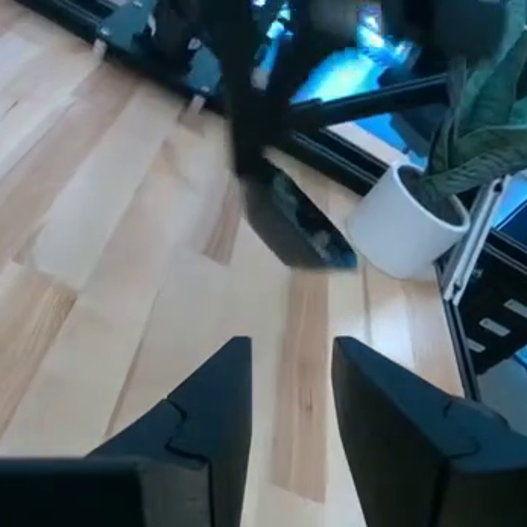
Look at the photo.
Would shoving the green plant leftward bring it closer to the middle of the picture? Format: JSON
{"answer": "yes"}
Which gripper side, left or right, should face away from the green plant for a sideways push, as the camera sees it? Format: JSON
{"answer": "left"}
